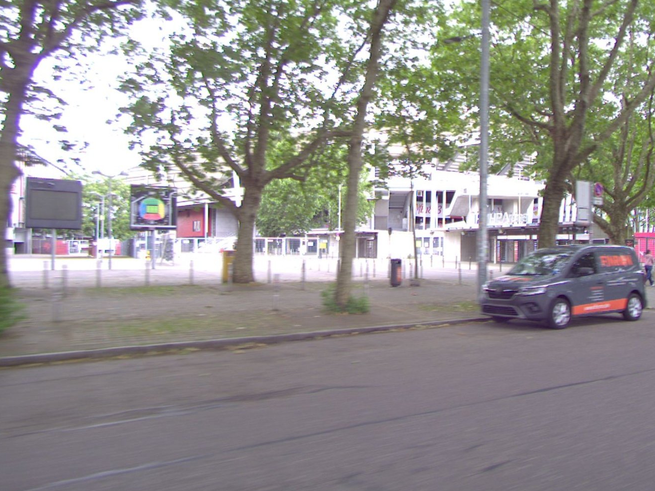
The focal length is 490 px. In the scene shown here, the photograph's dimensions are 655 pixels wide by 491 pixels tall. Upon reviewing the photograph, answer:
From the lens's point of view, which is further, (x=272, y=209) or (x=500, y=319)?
(x=272, y=209)

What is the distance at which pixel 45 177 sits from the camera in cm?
3033

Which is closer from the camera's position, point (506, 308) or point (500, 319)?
point (506, 308)

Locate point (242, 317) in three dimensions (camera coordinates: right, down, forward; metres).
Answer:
(-1.84, 1.51, 11.00)

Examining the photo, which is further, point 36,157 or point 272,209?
point 272,209

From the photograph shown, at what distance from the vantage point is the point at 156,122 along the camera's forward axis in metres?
20.9

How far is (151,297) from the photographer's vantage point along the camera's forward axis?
14212 mm

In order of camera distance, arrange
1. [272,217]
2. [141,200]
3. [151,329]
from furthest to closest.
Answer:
1. [272,217]
2. [141,200]
3. [151,329]

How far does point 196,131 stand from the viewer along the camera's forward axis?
21.6m

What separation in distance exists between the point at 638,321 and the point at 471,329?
3.88 meters

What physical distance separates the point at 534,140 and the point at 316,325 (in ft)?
76.2

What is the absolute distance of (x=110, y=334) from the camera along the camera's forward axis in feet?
29.9

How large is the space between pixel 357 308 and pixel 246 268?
7.24 m

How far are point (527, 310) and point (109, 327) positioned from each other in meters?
8.17

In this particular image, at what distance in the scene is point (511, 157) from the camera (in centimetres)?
3081

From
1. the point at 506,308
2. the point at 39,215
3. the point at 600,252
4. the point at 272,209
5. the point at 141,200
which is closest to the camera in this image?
the point at 506,308

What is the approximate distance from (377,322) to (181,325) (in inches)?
155

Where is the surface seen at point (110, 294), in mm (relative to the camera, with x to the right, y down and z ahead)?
(-6174, 1363, 14713)

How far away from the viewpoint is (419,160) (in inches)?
957

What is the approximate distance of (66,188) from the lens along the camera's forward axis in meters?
30.8

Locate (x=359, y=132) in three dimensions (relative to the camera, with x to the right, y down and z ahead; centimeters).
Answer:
(80, -264, 1197)

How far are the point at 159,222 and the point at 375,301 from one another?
23.2m

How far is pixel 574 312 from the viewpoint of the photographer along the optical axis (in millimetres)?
10368
